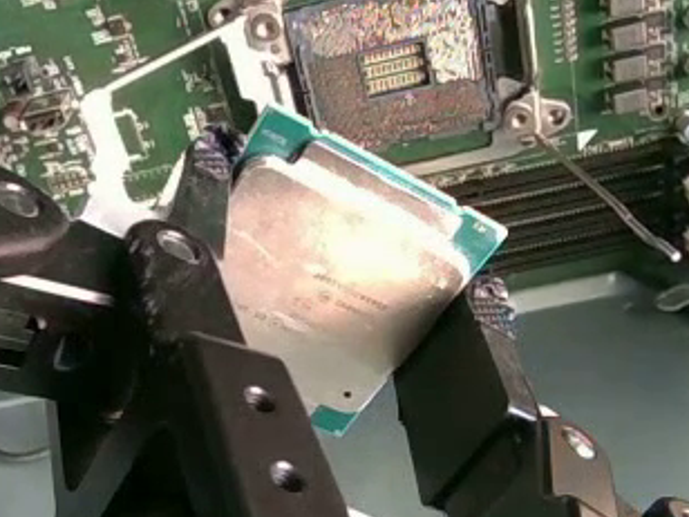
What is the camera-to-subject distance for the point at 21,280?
104 mm

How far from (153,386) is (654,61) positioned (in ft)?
0.761

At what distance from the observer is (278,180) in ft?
0.448

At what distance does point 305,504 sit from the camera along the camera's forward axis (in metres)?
0.078

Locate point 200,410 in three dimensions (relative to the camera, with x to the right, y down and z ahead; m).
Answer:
(-0.014, 0.015, 0.084)

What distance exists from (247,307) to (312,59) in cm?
14.5

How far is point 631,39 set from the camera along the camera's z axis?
10.79 inches

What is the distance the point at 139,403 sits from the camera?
0.321ft

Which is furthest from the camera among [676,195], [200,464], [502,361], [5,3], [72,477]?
[676,195]

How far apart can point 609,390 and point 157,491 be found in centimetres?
21.7

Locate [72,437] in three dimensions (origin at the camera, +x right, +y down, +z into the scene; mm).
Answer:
(-35, 23, 110)

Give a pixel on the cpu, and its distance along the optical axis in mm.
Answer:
(345,256), 143 mm

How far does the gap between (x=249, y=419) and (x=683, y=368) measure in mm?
228

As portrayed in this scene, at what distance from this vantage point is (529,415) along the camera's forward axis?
0.126m

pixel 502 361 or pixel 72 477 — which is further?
pixel 502 361

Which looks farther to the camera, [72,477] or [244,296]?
[244,296]

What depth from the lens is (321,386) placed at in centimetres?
15.6

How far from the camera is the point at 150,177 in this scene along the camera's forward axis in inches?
11.61
